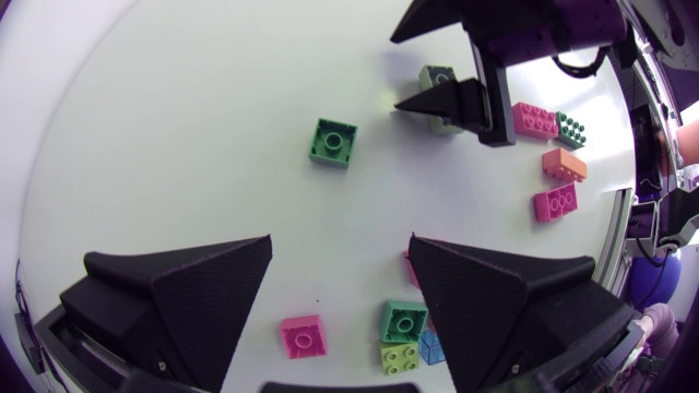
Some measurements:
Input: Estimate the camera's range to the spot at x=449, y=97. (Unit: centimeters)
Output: ~14.1 cm
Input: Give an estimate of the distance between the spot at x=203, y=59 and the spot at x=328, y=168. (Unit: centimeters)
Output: ~18.6 cm
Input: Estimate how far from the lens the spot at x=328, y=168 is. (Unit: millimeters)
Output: ~205 mm
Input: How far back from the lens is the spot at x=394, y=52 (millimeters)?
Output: ~226 mm
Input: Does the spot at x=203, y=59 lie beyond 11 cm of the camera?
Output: Yes
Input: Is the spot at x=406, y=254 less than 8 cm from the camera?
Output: No
